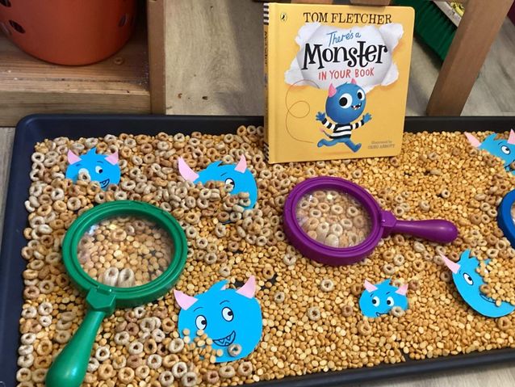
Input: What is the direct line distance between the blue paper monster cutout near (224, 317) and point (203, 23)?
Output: 47.6 centimeters
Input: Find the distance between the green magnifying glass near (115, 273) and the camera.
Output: 81.8 centimeters
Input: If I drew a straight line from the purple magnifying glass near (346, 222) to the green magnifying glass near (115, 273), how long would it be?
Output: 24.7 centimeters
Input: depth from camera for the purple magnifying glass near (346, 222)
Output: 89.7 centimeters
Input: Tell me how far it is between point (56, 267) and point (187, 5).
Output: 48.2 centimeters
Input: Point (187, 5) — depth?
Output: 115.3 centimeters
